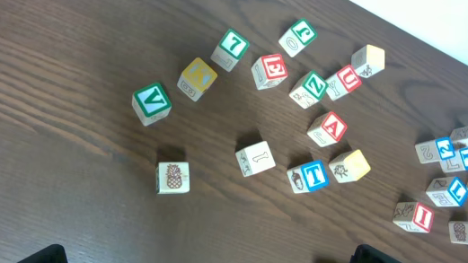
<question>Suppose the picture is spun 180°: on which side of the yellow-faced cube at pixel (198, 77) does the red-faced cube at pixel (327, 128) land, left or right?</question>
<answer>left</answer>
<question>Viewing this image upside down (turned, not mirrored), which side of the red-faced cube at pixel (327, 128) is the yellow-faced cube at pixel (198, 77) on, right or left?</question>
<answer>right</answer>
